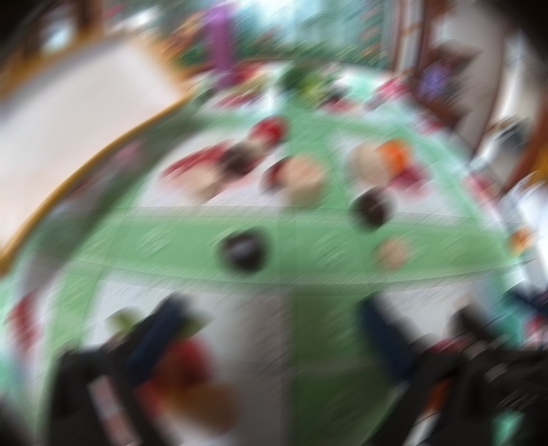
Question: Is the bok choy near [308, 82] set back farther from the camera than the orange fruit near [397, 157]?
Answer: Yes

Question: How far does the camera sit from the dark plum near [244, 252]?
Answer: Roughly 11.4 cm from the viewpoint.

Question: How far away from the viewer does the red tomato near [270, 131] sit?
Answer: Its depth is about 19.2 cm.

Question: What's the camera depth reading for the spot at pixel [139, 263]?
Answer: Close to 12.7 cm.

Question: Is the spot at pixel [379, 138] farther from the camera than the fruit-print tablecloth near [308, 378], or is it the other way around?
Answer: The spot at pixel [379, 138].

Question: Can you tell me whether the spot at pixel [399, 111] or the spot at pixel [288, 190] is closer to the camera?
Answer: The spot at pixel [288, 190], it seems.

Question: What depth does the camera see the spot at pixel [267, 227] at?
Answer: It's roughly 14.6 cm from the lens.

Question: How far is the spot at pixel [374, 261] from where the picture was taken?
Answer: 12.9 cm from the camera.

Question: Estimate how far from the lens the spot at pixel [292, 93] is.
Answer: Maybe 33.0 cm.

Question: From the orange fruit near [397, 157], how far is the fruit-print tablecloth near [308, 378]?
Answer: Roughly 19.6 cm in a straight line.

